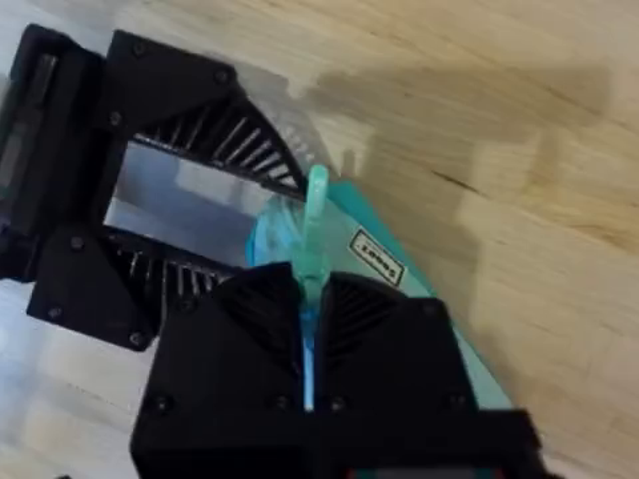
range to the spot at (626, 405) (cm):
30.6
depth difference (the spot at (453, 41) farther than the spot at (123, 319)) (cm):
7.5
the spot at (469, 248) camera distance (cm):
29.4
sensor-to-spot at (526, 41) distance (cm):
26.9
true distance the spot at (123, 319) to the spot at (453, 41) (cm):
22.3
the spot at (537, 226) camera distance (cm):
28.8
